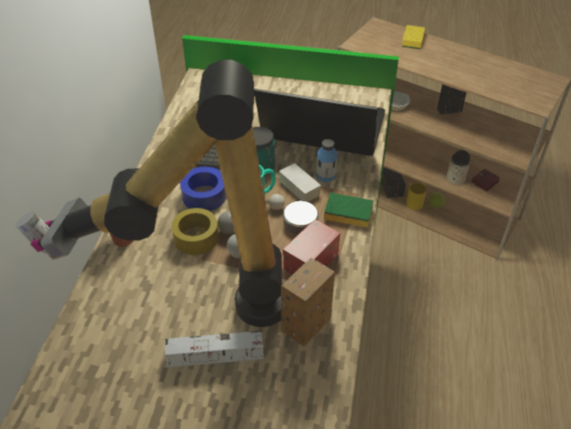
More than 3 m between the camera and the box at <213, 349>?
nope

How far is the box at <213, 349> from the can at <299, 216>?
0.42 m

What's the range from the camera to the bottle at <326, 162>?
1.64 m

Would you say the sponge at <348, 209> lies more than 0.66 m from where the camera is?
yep

